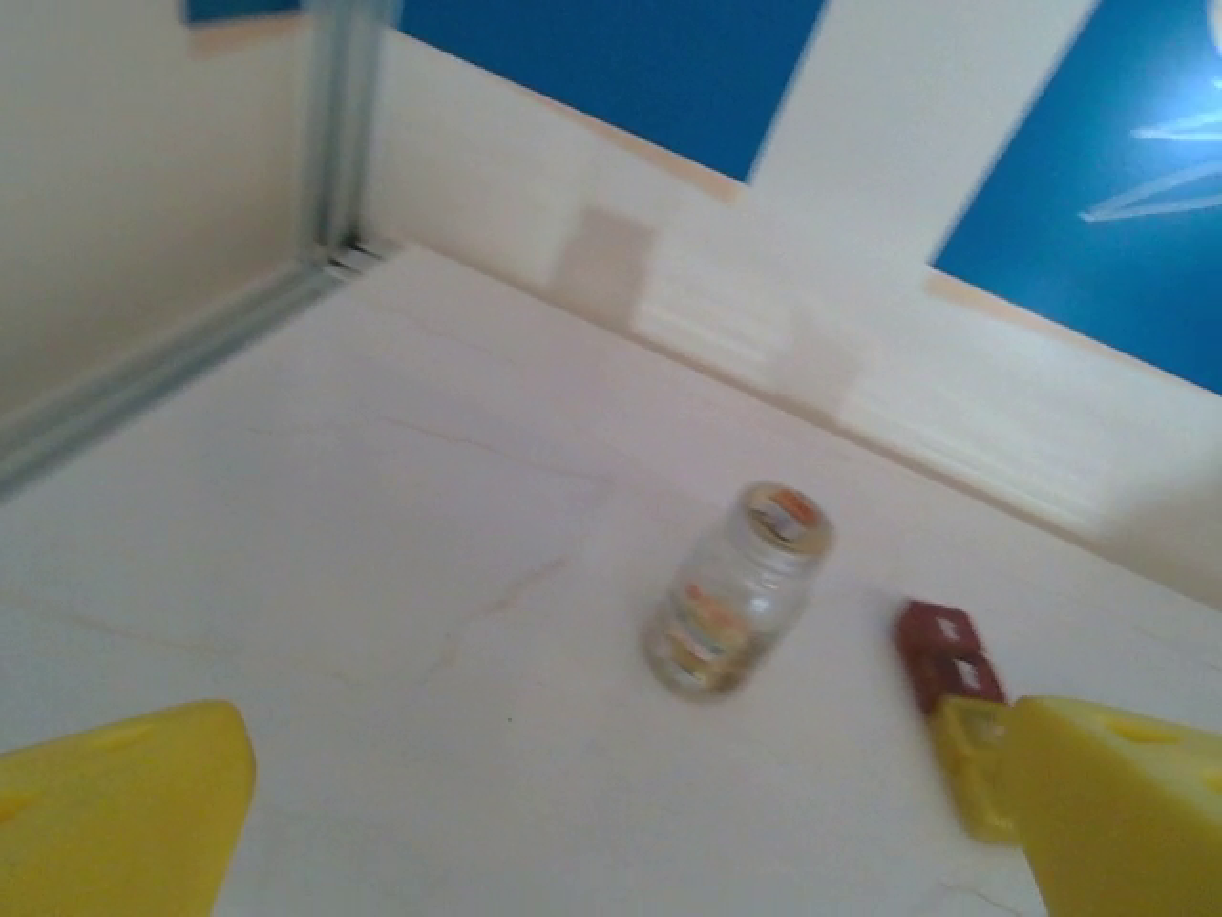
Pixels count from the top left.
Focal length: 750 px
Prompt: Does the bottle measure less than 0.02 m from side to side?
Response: No

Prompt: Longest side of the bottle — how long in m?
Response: ~0.100 m

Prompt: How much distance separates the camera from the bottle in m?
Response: ~0.287 m

